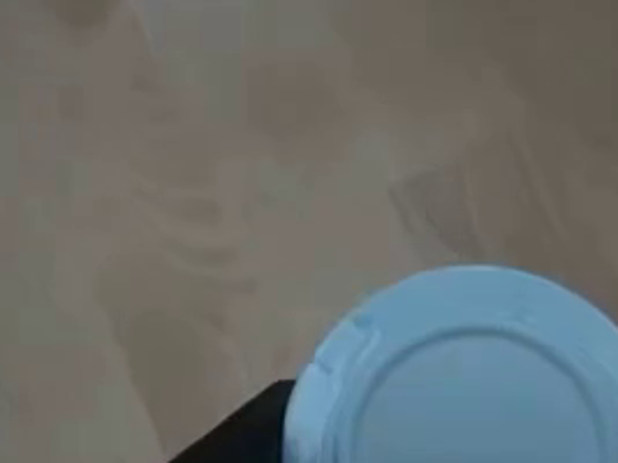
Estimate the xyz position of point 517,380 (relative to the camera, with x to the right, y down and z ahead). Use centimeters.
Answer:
(2.3, 1.6, 7.9)

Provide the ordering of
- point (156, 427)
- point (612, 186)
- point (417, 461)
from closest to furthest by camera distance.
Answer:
point (417, 461), point (612, 186), point (156, 427)

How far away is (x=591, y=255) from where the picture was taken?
0.183 metres

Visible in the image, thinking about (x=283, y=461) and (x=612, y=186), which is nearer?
(x=283, y=461)

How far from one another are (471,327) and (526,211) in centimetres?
11.6

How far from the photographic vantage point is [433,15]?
208 mm

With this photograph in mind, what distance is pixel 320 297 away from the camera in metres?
0.201

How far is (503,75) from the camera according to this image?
199 mm

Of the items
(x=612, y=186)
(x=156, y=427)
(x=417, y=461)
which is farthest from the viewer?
(x=156, y=427)

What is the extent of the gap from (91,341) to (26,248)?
0.035 meters

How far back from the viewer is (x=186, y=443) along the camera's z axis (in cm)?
20.4

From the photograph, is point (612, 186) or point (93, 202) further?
point (93, 202)

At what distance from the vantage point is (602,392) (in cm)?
7.6

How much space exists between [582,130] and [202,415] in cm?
12.6

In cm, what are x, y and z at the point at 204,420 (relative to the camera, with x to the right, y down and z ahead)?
(-2.8, 5.1, 20.3)

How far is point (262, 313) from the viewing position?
0.205m

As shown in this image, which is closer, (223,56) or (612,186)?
(612,186)

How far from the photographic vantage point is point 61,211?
0.228 meters

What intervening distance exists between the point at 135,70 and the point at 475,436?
18.1 centimetres

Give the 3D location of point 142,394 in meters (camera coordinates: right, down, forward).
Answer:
(-0.045, 0.045, 0.210)

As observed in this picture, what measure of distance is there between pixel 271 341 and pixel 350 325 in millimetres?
119

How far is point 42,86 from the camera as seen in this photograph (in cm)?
23.9

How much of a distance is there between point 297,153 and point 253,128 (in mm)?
15
